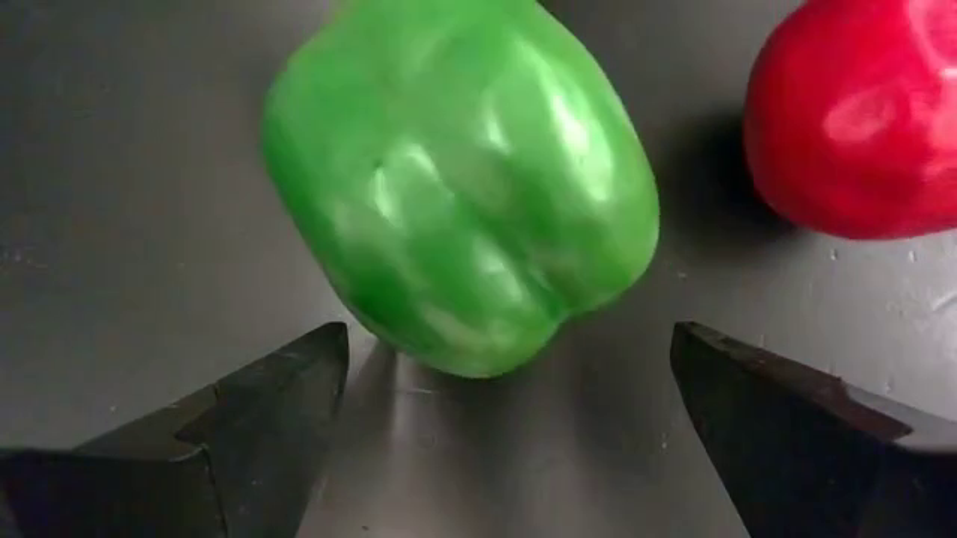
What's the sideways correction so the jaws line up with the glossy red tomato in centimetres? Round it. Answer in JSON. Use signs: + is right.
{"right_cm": 7}
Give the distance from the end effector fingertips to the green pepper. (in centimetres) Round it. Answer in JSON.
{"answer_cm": 5}
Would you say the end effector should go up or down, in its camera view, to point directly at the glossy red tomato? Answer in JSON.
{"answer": "up"}
